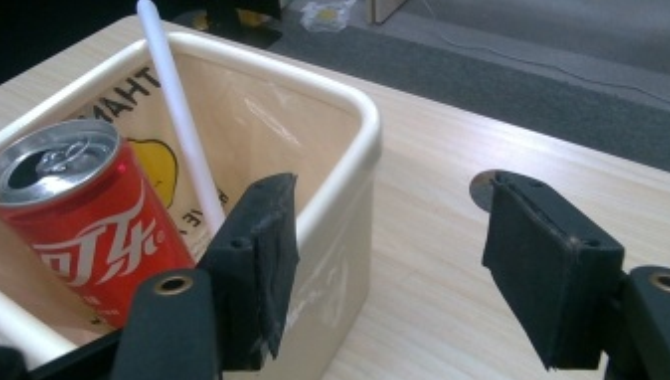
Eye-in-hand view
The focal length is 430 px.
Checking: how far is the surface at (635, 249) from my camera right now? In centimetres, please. 30.0
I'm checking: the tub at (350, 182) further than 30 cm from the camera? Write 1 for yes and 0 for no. 0
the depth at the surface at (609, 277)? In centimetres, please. 6.8
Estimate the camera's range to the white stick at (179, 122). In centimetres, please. 21.6
